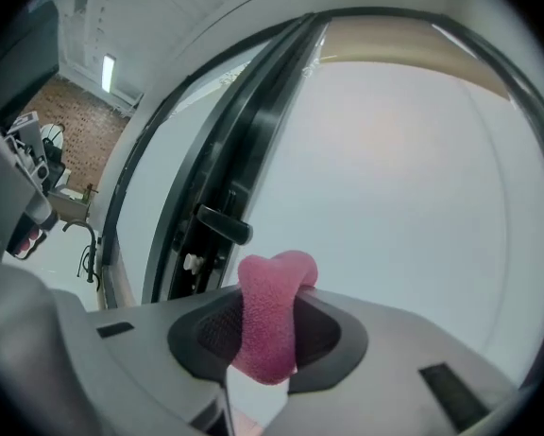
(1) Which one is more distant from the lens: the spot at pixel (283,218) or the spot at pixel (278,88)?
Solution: The spot at pixel (278,88)
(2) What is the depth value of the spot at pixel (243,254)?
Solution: 21.7 cm
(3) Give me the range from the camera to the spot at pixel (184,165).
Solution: 26.0 cm
